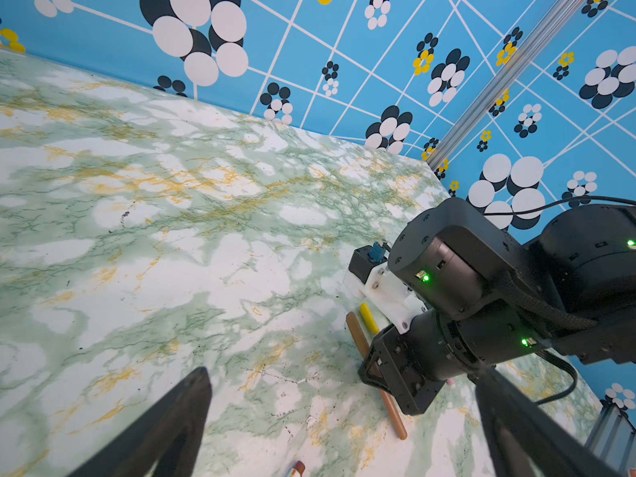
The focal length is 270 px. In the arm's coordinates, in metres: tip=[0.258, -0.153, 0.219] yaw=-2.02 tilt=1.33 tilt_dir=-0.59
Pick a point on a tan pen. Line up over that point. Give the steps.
Tan pen: at (353, 325)
Spot straight below the gripper: (212, 473)
Error right in the image ~ 0.118 m
Error up in the image ~ 0.132 m
Image right, in the arm's axes = (cos(yaw), sin(yaw)) = (cos(-2.02), sin(-2.02)) = (-0.434, -0.901)
Image up, in the arm's axes = (-sin(yaw), cos(yaw)) = (0.901, -0.434)
Move = error right * image right + error up * image up = 0.118 * (-0.434, -0.901) + 0.132 * (0.901, -0.434) = (0.068, -0.164) m
New position = tip + move = (0.258, -0.153) + (0.068, -0.164) = (0.326, -0.317) m
Length of the move = sqrt(0.068**2 + (-0.164)**2) = 0.178 m
Already lined up (within 0.02 m)? 0.178 >= 0.02, so no
